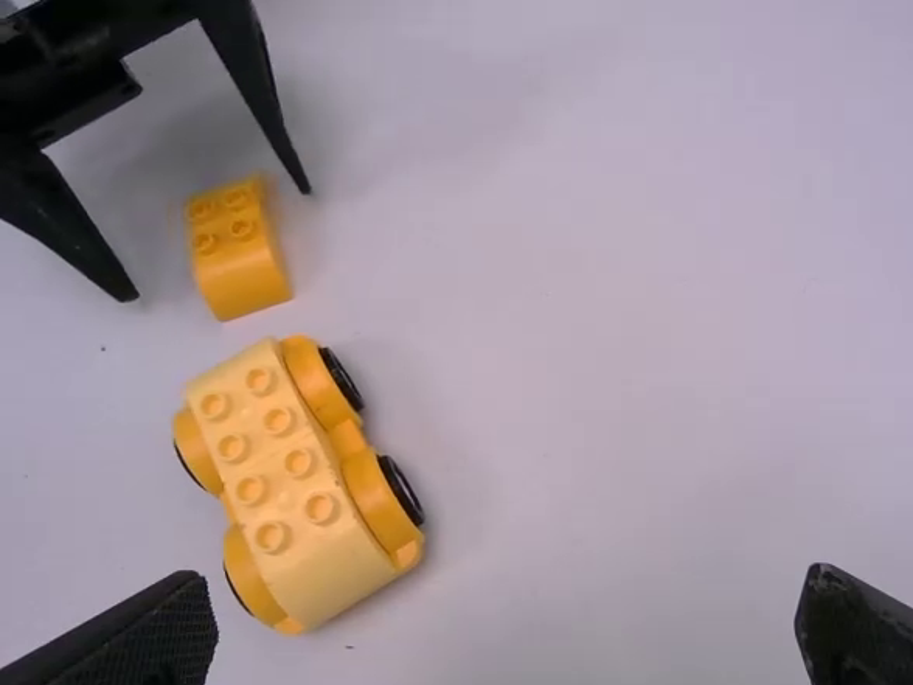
**How far must you still advance to be level with the wheeled car at pixel column 288, row 483? Measure in metres. Just the number.**
0.080

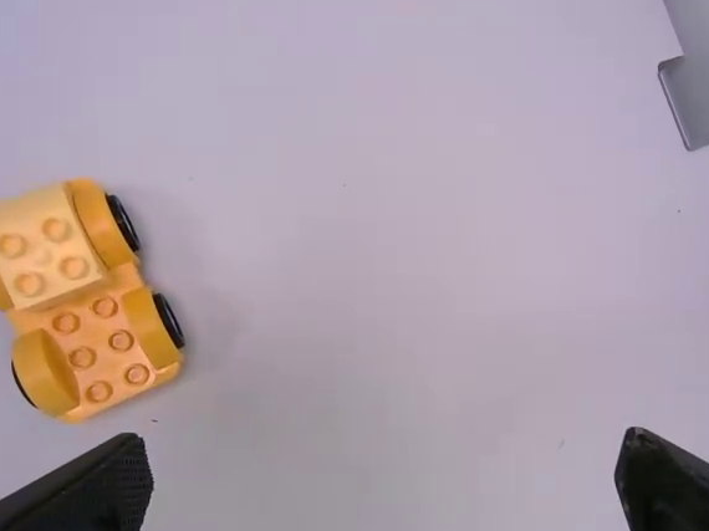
**How far must you still advance to be level with the yellow car at pixel column 81, row 301? Measure in metres. Just the number.**
0.108

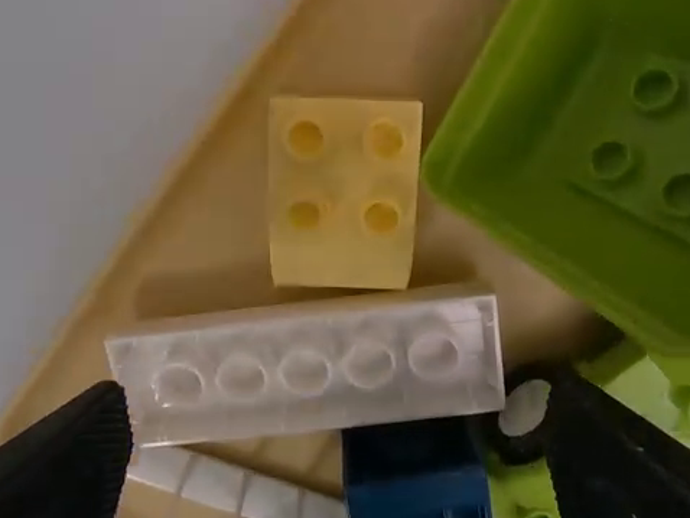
**How far must you still advance to be level with the pale yellow brick at pixel column 345, row 194? Measure in metres. Just the number.**
0.049

